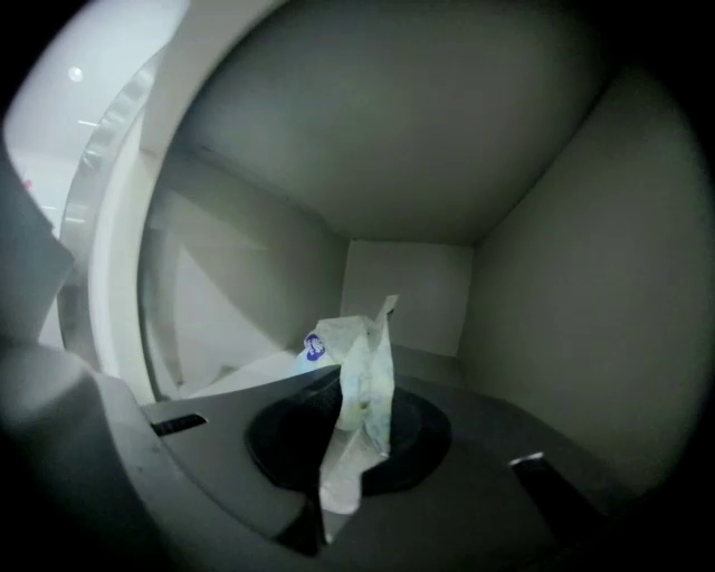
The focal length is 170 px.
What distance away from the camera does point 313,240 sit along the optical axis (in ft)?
0.939

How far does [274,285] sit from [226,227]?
0.103 metres

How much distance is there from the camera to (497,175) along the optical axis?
0.085m

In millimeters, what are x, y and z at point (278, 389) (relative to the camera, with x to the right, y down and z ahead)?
(-37, 50, 68)

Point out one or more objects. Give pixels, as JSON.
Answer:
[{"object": "crumpled white plastic packet", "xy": [363, 359]}]

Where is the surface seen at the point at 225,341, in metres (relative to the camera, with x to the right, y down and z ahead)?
(-0.158, 0.068, 0.167)

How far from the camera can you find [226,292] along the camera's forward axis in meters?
0.165

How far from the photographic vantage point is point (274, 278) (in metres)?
0.227

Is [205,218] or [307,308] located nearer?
[205,218]

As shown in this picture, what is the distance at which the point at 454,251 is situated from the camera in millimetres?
277

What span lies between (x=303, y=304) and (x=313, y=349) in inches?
6.53

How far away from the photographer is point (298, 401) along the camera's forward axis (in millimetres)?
65

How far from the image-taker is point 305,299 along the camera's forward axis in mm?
296

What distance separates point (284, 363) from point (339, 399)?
171mm

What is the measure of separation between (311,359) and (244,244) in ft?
0.496

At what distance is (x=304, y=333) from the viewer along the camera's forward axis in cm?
30.6

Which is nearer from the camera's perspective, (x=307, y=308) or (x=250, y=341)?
(x=250, y=341)

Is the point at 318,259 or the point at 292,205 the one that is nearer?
the point at 292,205
